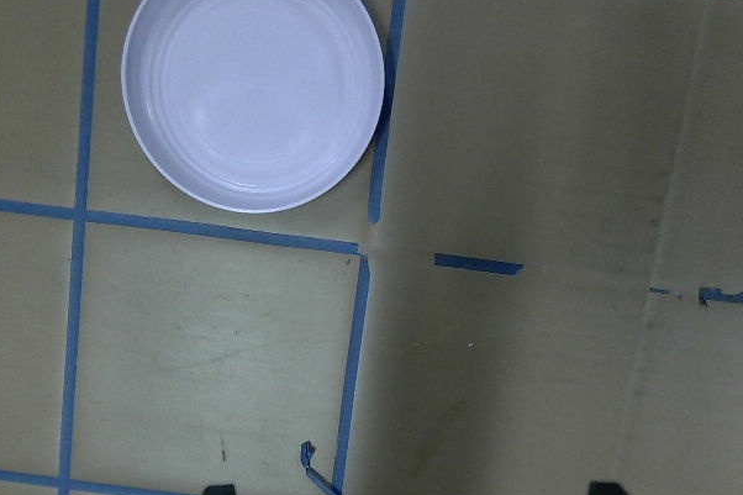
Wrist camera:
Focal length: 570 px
What is the lateral distance, with direction, from the gripper tips to the white plate @ column 253, row 94? In metres, please. Tell me briefly.
Probably 0.106 m to the left.
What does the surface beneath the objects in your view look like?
It is a flat, brownish surface marked with strips of blue tape.
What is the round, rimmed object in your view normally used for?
Serving or holding food
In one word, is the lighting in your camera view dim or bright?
Dim
What's the image-vertical offset of the white plate @ column 253, row 94 from the gripper's line in the wrist camera? In metres, please. Tell me briefly.
0.176 m up in the tool frame.
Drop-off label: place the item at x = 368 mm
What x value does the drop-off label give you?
368 mm
